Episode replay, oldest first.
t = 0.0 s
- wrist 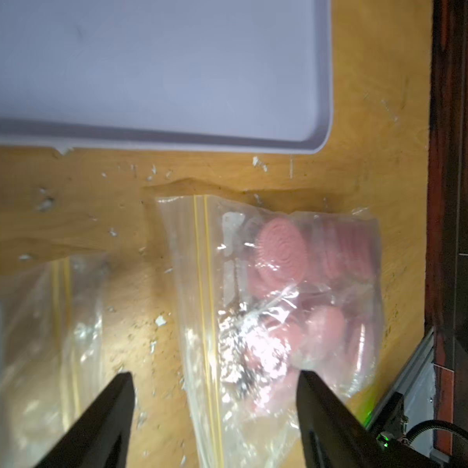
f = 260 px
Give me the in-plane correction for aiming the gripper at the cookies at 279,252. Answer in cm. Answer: 4.4 cm to the right / 0.6 cm up
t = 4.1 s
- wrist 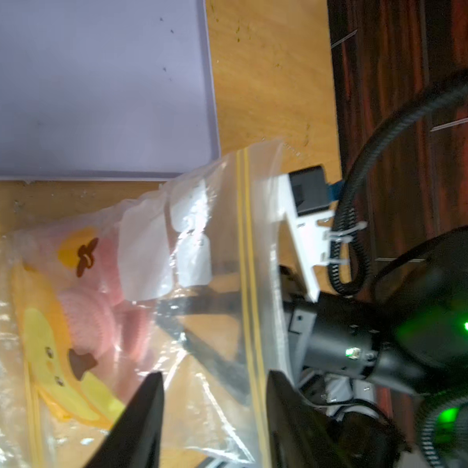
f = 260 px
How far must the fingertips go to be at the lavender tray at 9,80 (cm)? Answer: 25.1 cm
